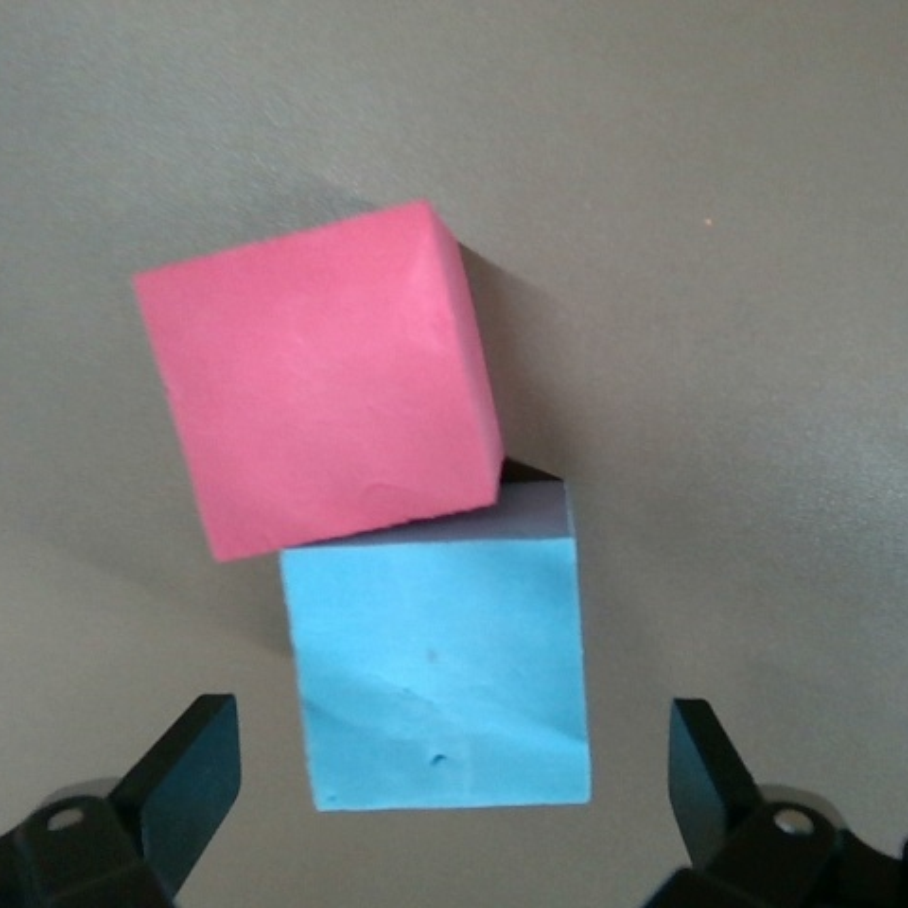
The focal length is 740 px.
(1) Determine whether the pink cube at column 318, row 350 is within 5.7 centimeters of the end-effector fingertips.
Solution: No
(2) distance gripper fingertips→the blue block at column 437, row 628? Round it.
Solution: 3 centimeters
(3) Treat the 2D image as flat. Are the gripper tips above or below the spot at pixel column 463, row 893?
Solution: Above
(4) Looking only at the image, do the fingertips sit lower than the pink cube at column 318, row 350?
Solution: Yes
